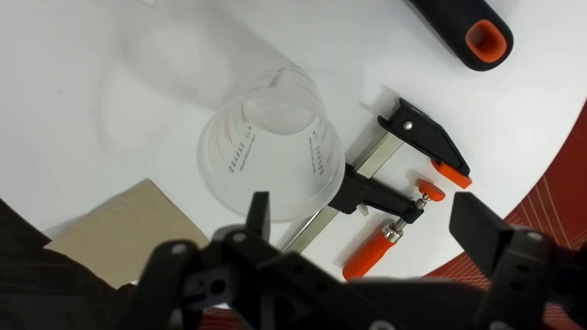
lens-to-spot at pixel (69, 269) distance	1579 millimeters
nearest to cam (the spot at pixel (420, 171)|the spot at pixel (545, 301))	the spot at pixel (545, 301)
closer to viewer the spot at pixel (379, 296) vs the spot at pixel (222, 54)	the spot at pixel (379, 296)
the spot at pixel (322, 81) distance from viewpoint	293 millimeters
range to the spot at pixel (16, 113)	318 millimeters
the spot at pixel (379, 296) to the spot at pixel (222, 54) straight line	248 millimeters
